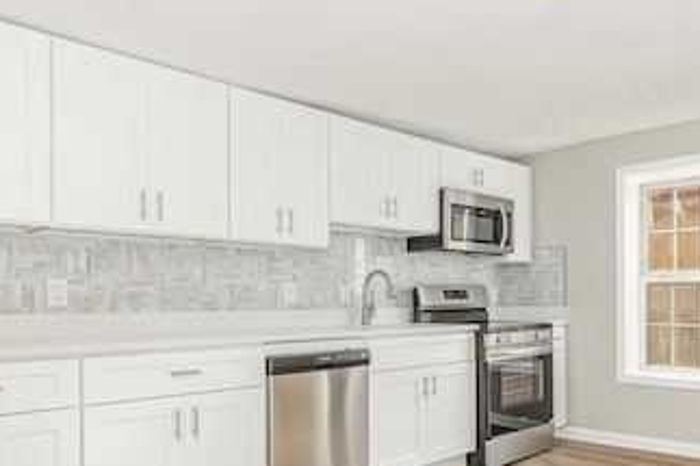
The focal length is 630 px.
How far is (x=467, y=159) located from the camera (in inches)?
182

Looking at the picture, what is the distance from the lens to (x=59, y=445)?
2382mm

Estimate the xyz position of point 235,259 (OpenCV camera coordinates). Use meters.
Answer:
(-0.62, 0.16, 3.65)

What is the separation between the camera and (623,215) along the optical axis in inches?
177

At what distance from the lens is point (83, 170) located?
290 centimetres

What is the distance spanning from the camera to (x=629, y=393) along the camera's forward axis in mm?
4337

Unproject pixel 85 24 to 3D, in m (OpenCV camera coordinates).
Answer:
(-1.06, -0.84, 2.88)

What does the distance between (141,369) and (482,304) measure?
2812 millimetres

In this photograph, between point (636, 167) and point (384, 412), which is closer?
point (384, 412)

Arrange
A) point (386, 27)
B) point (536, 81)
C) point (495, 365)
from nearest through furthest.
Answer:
point (386, 27) → point (536, 81) → point (495, 365)

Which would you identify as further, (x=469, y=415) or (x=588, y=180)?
(x=588, y=180)

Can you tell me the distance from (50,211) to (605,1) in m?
2.39

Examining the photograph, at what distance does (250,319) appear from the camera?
3637 mm

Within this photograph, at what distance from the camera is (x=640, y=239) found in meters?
4.56

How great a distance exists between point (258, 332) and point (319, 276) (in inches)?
37.3

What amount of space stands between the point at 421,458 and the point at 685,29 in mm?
2603

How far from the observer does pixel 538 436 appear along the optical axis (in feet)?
14.0

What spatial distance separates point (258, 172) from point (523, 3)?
159 cm

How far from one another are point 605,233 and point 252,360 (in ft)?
9.73

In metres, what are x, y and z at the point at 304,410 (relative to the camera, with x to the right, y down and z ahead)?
(-0.21, 0.86, 3.00)

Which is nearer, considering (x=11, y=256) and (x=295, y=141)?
(x=11, y=256)

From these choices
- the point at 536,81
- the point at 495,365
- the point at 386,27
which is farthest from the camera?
the point at 495,365

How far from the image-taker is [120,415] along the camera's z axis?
2.53 m
